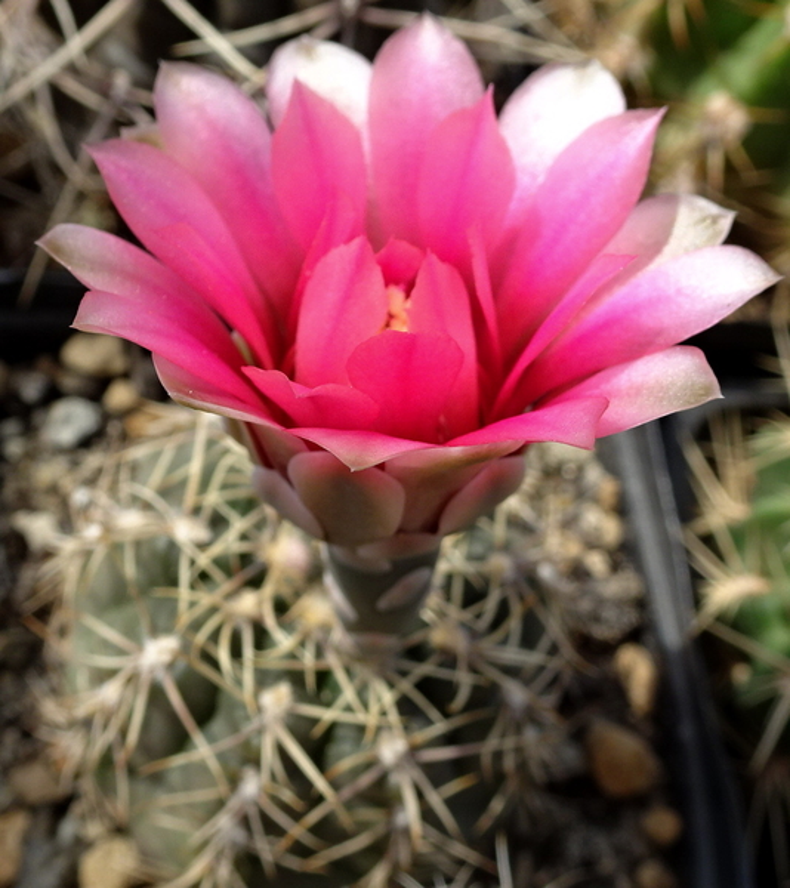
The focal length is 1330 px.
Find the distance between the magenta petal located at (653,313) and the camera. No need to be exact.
0.10 metres

